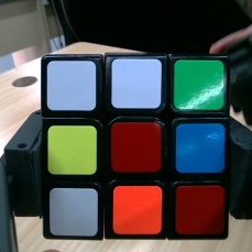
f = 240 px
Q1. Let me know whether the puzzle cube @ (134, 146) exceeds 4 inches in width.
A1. Nope

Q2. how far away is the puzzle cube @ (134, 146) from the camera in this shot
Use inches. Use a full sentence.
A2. From the look of it, the puzzle cube @ (134, 146) is 3.0 inches from the camera.

